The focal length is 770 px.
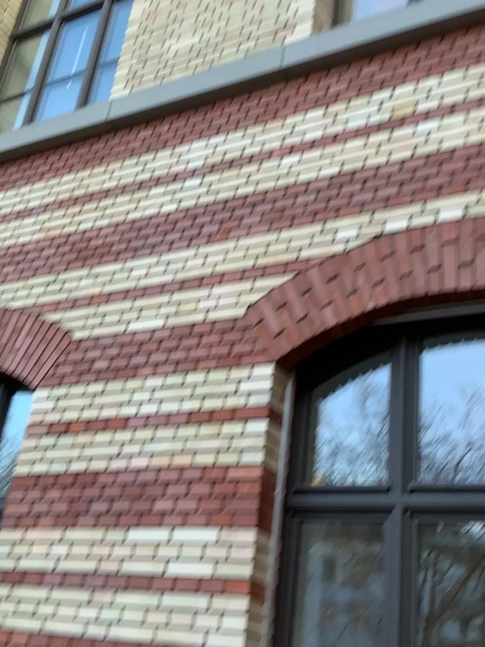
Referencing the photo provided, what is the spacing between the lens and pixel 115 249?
4656mm

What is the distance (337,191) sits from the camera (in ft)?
12.9

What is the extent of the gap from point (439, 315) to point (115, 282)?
75.5 inches

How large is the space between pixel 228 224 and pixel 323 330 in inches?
37.8

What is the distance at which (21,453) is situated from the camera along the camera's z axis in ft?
13.7

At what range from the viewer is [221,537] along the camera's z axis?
3.42 meters

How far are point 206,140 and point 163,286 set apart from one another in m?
0.99

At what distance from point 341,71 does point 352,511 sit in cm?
240

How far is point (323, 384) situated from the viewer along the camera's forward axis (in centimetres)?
388

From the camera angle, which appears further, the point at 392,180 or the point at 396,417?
the point at 392,180

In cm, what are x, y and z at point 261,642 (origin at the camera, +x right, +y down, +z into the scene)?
(8, 131, 318)

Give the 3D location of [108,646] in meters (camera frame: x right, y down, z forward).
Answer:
(-0.59, 1.42, 3.44)

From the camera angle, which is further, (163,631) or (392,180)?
(392,180)

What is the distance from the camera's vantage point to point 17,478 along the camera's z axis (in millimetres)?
4113

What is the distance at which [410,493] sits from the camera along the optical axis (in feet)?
10.7

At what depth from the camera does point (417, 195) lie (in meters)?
3.68

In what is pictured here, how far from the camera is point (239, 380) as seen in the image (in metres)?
3.74

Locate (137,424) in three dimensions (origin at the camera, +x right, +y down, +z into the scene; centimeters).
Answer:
(-53, 51, 395)

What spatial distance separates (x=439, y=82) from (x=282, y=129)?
0.89 m

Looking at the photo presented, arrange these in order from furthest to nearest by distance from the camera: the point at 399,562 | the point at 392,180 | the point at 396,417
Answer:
the point at 392,180, the point at 396,417, the point at 399,562

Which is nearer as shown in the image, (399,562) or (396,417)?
(399,562)

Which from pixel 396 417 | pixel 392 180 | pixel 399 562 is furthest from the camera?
pixel 392 180

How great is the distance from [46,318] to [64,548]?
1451 mm
